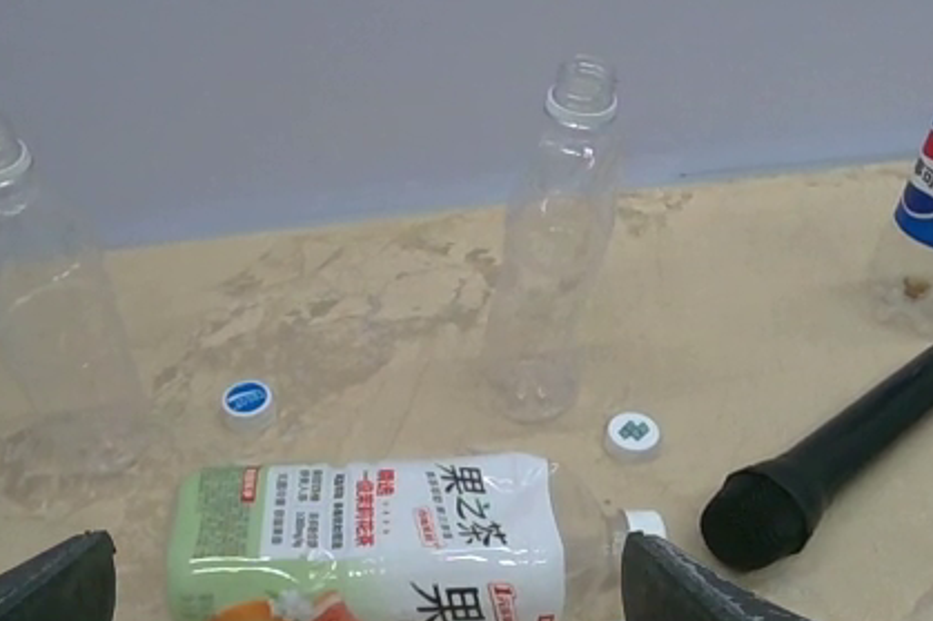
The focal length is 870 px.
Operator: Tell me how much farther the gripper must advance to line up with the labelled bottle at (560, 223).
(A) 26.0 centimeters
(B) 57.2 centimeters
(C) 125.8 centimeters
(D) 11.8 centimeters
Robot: A
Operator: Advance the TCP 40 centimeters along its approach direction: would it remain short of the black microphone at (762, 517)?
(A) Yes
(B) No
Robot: B
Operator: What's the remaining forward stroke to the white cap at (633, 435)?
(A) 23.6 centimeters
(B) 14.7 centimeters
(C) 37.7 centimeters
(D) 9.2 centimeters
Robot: A
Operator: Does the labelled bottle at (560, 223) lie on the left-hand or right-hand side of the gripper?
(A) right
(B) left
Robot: A
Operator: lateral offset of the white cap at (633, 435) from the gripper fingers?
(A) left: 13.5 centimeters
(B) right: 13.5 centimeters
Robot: B
